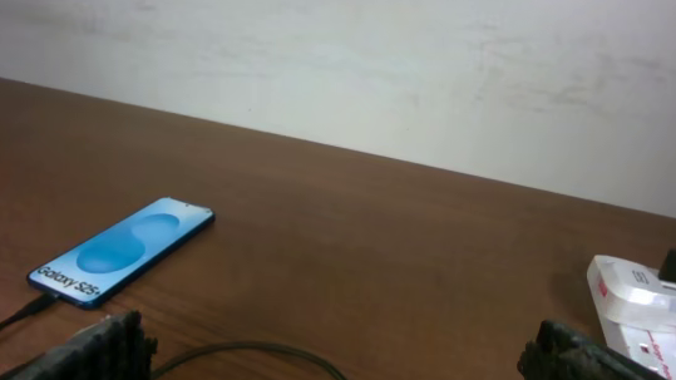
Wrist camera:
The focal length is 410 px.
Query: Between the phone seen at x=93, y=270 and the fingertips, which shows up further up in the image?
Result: the phone seen at x=93, y=270
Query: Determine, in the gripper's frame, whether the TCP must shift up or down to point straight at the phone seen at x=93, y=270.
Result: down
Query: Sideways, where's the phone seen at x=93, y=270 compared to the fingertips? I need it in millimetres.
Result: left: 215
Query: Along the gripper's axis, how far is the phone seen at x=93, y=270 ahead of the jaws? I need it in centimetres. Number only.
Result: 21
